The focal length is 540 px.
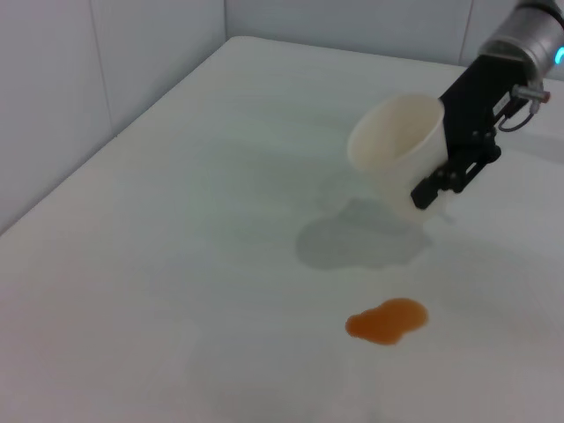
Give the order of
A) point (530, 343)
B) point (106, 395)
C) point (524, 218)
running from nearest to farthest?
point (106, 395)
point (530, 343)
point (524, 218)

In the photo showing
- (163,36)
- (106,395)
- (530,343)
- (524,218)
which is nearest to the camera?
(106,395)

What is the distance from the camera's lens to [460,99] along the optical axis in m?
0.418

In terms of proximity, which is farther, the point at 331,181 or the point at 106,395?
the point at 331,181

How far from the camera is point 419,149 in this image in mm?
383

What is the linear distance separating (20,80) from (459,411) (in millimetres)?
442

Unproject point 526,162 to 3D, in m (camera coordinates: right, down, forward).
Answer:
(0.291, -0.060, 0.631)

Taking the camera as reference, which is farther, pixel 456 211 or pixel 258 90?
pixel 258 90

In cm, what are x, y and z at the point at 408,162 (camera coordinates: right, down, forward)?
(9.5, -3.7, 38.7)

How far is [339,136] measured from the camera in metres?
0.664

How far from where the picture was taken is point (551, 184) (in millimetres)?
595

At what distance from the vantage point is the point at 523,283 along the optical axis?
1.532 feet

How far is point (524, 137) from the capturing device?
0.681 meters

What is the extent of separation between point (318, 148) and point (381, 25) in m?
0.325

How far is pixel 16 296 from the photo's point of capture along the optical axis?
1.411 feet

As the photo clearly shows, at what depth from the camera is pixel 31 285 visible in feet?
1.442

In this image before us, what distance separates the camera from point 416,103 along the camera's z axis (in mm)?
397

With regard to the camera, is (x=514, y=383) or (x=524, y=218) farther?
(x=524, y=218)

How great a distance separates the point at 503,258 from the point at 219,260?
25.7 cm

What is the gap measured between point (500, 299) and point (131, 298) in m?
0.302

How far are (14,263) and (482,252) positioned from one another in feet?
1.356

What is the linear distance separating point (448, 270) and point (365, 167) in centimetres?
14.2

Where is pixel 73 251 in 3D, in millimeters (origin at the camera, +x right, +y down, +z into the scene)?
(-178, 33, 474)
